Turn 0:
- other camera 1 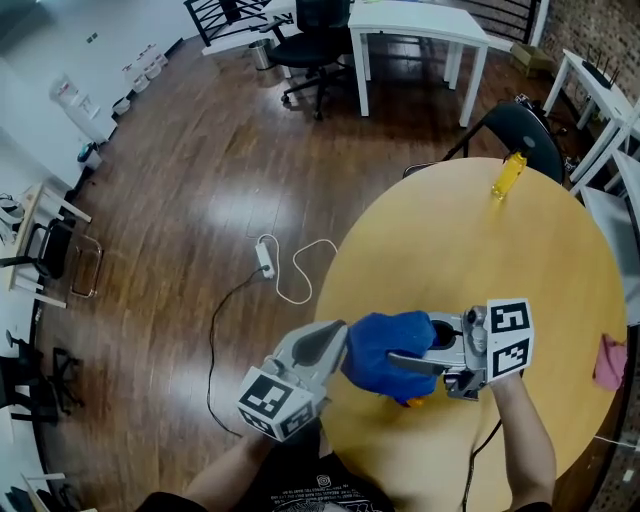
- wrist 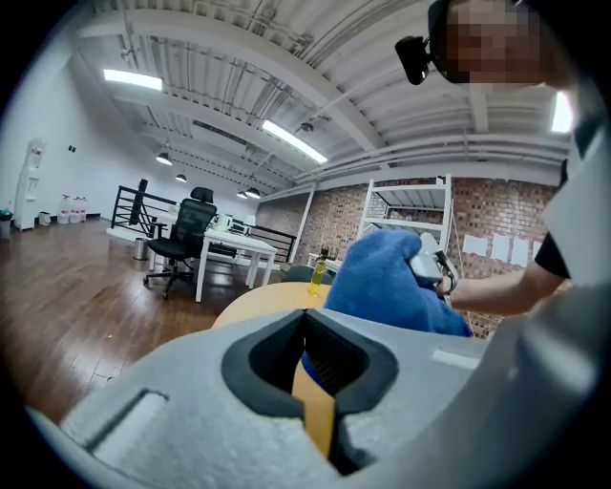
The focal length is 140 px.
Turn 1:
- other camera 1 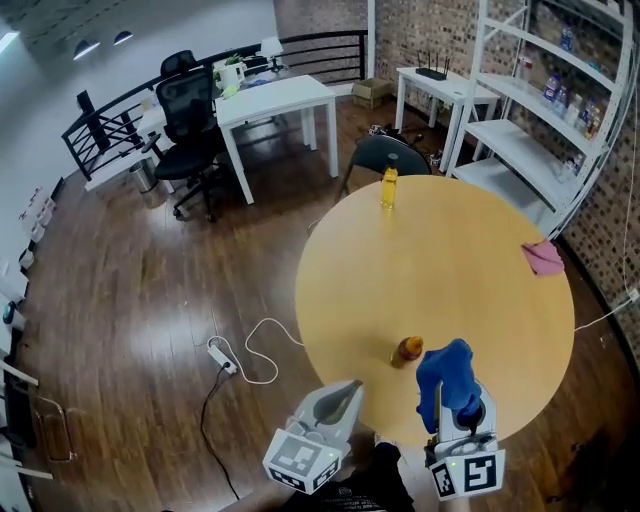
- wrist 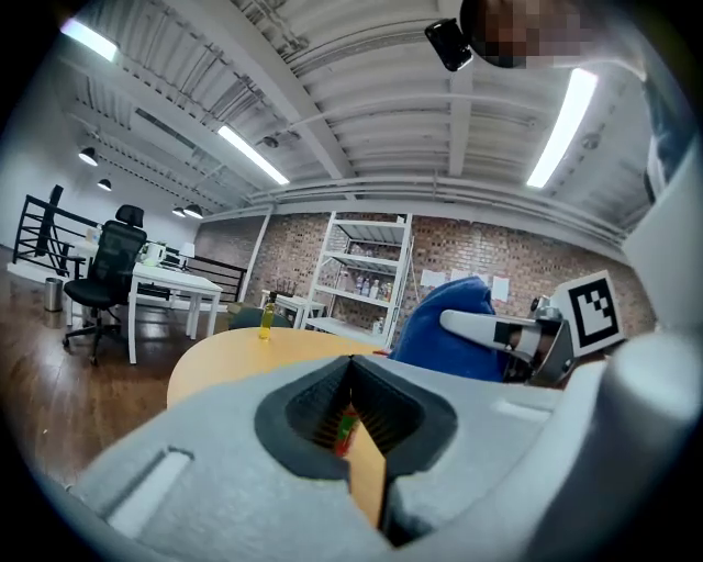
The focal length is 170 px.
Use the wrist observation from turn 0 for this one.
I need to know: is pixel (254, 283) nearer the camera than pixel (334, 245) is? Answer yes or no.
Yes
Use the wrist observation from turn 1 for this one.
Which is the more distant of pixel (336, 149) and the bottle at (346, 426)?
pixel (336, 149)
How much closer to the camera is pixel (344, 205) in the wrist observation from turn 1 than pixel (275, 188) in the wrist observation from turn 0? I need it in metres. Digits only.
2.34
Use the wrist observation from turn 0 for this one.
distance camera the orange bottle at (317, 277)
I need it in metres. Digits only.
0.60
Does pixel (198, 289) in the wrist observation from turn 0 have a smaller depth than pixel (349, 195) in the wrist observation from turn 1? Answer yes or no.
Yes
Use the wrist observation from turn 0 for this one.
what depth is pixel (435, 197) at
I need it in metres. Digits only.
1.29
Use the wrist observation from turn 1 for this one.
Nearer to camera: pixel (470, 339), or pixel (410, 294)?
pixel (470, 339)
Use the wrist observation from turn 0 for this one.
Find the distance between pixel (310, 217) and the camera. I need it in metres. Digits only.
3.83
